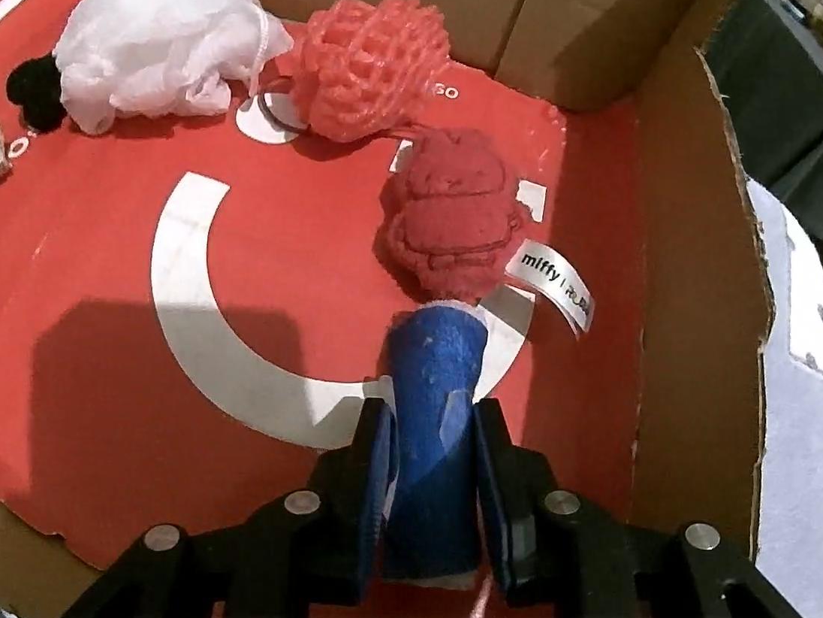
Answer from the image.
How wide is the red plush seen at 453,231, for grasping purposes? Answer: 43 mm
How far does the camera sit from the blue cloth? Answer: 126 mm
